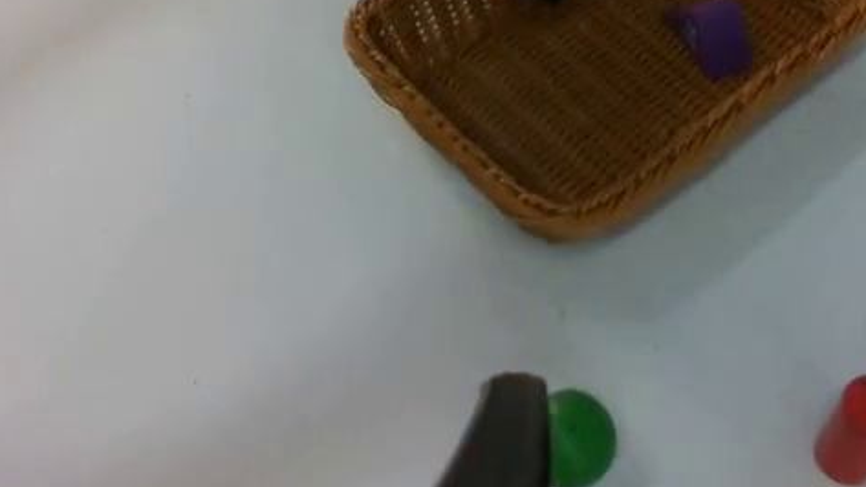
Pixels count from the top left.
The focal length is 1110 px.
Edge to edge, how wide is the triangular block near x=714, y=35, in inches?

1.5 inches

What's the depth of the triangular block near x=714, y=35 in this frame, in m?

0.663 metres

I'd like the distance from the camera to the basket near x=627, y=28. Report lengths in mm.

698 millimetres

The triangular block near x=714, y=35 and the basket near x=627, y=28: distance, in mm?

60 millimetres

